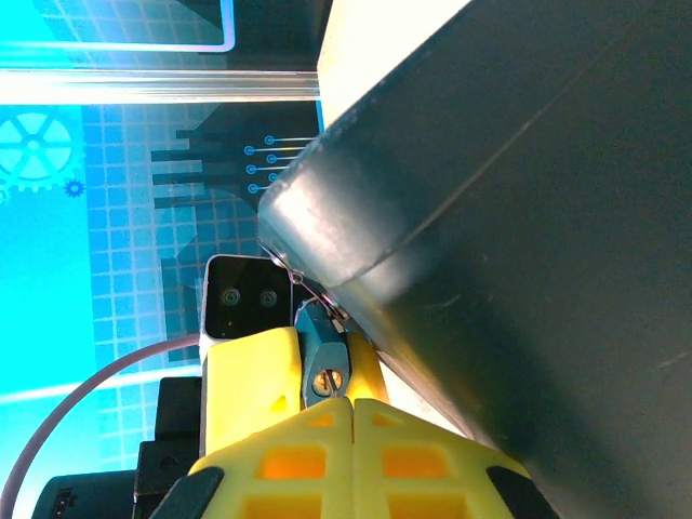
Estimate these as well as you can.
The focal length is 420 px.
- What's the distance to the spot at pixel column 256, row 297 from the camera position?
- 20.5 centimeters
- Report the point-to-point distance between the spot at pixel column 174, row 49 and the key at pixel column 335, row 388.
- 74.4 centimeters
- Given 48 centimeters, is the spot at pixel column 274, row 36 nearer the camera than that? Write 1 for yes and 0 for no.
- 0
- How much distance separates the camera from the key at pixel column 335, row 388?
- 11.2 centimeters
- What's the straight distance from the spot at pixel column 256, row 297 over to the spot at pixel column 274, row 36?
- 62.7 centimeters
